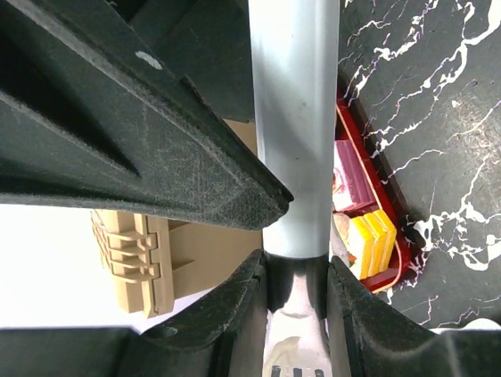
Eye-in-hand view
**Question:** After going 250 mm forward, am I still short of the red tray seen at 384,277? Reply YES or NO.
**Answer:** NO

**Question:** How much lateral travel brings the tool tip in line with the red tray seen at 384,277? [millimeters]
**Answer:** right 82

